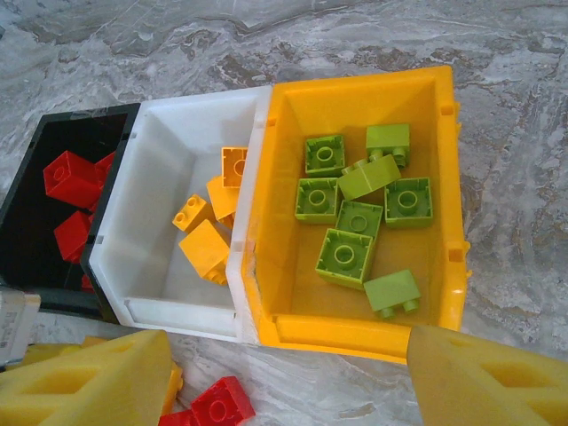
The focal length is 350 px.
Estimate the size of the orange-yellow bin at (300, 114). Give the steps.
Physical span ~ 18.2 cm
Edge pixels: (342, 78), (361, 356)
Span in pixels = sqrt((361 - 342)**2 + (356 - 78)**2) = 279 px
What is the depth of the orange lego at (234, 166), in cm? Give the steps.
Physical span ~ 3.2 cm
Edge pixels: (234, 147), (234, 187)
Span in pixels = 187 - 147 = 40 px
Depth = focal length * physical span / span in pixels = 350 * 3.2 / 40 = 28.0 cm
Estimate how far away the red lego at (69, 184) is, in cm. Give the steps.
Physical span ~ 4.2 cm
Edge pixels: (62, 200), (83, 159)
Span in pixels = sqrt((83 - 62)**2 + (200 - 159)**2) = 46 px
Depth = focal length * physical span / span in pixels = 350 * 4.2 / 46 = 32.0 cm
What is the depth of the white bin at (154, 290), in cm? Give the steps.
Physical span ~ 18.3 cm
Edge pixels: (171, 331), (184, 96)
Span in pixels = sqrt((184 - 171)**2 + (331 - 96)**2) = 235 px
Depth = focal length * physical span / span in pixels = 350 * 18.3 / 235 = 27.3 cm
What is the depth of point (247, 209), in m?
0.221
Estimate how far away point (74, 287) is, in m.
0.341
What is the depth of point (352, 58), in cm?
34.1
